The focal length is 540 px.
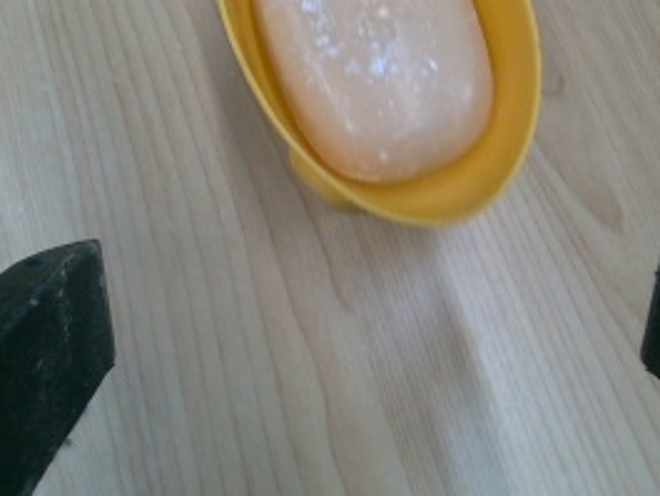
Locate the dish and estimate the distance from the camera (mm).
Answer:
(454, 193), 139 mm

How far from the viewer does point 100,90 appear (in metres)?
0.189

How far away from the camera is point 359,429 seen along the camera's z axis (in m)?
0.170

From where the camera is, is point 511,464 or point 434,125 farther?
point 511,464

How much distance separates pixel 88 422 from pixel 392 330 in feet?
0.327

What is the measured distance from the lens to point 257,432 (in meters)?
0.170

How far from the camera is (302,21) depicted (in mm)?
137

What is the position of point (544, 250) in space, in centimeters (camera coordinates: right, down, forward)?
(7.1, 0.1, 17.9)

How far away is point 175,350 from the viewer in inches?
6.87

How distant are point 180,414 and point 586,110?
6.69 inches

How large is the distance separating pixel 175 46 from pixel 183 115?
0.027 meters

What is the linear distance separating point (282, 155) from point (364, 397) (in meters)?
0.084

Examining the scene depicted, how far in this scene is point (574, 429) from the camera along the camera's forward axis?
170 mm

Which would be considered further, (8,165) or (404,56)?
(8,165)

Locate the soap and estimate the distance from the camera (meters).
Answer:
[372, 48], 0.135 meters

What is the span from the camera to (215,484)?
168 mm

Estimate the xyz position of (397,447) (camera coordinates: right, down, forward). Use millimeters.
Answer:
(21, 62, 169)

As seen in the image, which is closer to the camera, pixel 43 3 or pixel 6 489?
pixel 6 489

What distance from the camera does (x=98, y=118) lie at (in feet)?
0.614
